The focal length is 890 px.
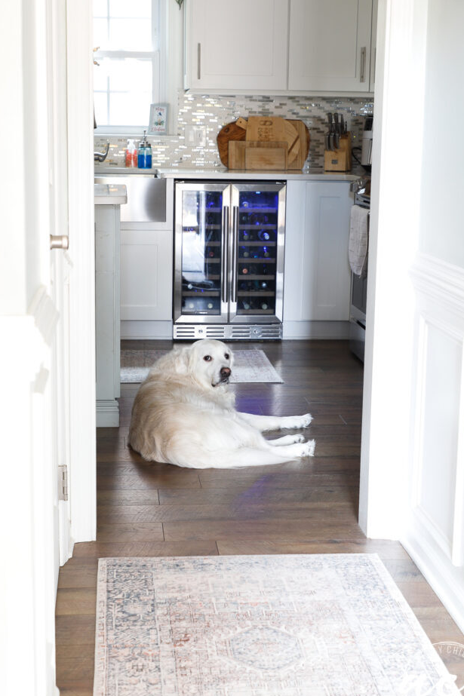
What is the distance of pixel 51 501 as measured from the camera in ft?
6.37

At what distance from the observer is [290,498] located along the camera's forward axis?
3253mm

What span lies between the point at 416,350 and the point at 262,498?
2.83 feet

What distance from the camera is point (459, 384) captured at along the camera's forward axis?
7.85ft

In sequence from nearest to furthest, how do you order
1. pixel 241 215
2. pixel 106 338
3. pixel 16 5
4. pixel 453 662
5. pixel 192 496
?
pixel 16 5 < pixel 453 662 < pixel 192 496 < pixel 106 338 < pixel 241 215

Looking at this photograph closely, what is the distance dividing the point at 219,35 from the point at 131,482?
360 cm

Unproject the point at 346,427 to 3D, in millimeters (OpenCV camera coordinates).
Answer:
(527, 364, 4101)

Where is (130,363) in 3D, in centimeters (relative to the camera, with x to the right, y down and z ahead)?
(-59, 9, 515)

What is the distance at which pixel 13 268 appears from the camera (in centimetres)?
137

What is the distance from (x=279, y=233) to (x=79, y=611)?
3759 millimetres

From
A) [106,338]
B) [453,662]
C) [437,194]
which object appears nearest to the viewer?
[453,662]

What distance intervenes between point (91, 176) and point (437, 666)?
65.6 inches

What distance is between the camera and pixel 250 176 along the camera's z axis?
568 centimetres

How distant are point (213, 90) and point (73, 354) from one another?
12.1 feet

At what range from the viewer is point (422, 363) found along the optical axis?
2.72 meters

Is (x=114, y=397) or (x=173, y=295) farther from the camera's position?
(x=173, y=295)

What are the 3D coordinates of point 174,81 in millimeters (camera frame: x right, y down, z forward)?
(-408, -1901, 6327)

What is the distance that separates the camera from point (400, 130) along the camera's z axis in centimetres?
272

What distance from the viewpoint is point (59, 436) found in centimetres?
251

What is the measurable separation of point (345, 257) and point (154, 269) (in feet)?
4.15

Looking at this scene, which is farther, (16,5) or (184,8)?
(184,8)

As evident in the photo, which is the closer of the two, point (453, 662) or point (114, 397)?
point (453, 662)

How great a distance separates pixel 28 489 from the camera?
1450mm
